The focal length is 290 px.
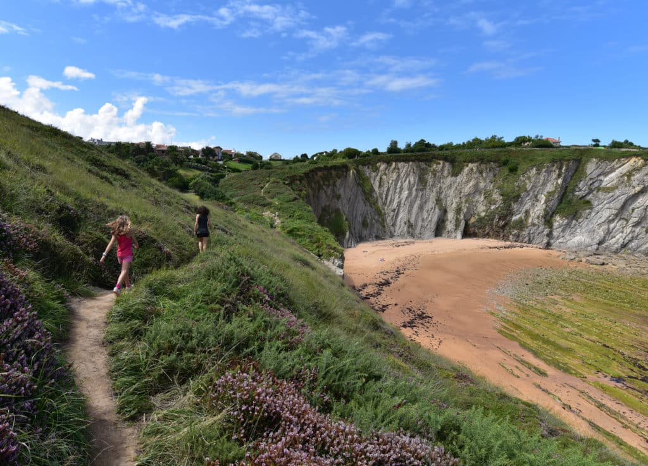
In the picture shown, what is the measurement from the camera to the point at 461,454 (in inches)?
132

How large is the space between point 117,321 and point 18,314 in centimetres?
171

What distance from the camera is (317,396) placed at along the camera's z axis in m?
3.75

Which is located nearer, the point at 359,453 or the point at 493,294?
the point at 359,453

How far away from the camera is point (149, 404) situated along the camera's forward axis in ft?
10.7

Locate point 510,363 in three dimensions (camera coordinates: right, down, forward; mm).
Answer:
(10307, 7210, 16219)

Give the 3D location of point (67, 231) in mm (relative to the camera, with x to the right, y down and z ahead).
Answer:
(-5568, -27, 6363)

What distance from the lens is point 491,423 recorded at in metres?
4.14

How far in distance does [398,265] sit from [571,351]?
1797 cm

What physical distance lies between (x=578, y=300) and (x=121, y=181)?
36.1 m

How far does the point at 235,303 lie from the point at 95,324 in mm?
2052

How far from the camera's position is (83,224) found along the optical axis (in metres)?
6.91

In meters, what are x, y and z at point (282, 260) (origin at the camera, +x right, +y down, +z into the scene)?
(-1.75, 1.17, 12.35)

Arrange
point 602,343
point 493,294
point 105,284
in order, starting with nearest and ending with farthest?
point 105,284 < point 602,343 < point 493,294

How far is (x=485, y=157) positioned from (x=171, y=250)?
6138cm

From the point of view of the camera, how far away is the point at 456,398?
609cm

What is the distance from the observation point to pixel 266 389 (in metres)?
3.27

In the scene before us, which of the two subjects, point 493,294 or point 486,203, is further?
point 486,203

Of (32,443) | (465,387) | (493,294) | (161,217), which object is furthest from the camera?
(493,294)

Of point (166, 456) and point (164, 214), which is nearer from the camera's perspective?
point (166, 456)

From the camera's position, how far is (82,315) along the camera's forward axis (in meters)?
4.52

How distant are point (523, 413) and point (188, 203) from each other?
63.3ft

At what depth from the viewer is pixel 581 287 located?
99.0ft
